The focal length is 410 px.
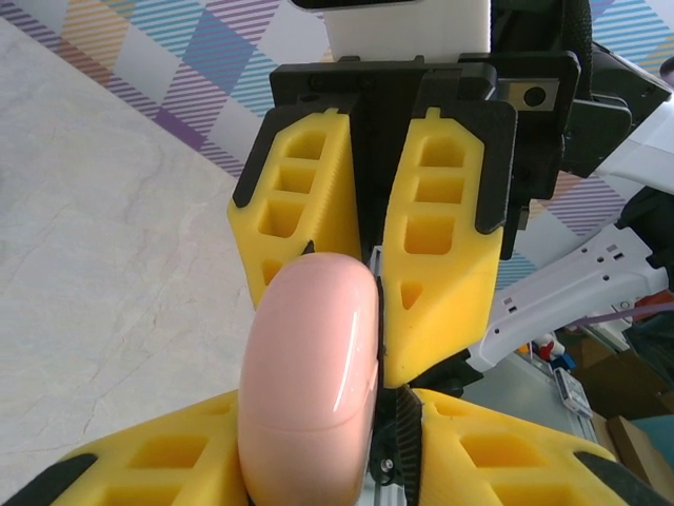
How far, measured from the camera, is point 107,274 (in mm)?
416

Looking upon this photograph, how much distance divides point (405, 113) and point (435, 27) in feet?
0.09

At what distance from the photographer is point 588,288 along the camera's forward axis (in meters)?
0.39

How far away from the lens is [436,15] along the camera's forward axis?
12.1 cm

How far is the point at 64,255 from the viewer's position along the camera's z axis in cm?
40.1

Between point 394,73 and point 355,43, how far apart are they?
2.3 cm

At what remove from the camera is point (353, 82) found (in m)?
0.13

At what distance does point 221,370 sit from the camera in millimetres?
424

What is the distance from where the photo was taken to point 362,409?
6.6cm

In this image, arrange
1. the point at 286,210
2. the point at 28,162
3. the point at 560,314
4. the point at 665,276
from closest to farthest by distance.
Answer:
the point at 286,210, the point at 665,276, the point at 560,314, the point at 28,162

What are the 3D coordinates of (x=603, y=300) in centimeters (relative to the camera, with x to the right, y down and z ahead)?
(26.2, 4.5, 39.3)

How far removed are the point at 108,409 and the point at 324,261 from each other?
1.135ft

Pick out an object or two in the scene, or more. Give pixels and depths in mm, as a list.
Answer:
- case [311, 369]: 61 mm

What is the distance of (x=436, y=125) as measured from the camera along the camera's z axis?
0.333ft

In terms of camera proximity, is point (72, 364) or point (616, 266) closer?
point (72, 364)

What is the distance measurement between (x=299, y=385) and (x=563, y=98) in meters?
0.12

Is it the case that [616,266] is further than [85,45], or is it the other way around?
[85,45]

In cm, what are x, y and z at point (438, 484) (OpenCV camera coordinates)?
(1.7, 3.6, 6.3)
